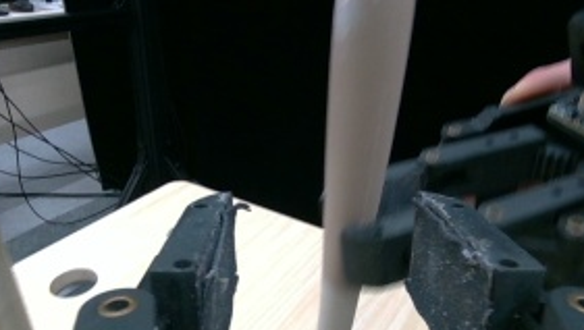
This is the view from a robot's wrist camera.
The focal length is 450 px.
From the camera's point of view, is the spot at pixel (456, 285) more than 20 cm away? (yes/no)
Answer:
no
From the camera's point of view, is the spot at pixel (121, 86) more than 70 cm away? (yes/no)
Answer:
yes
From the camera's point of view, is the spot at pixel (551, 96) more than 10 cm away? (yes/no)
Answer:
yes
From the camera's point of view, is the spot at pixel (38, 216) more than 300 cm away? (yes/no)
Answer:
no
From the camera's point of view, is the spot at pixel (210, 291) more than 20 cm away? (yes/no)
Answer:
no
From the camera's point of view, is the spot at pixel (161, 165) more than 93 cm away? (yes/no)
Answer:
yes
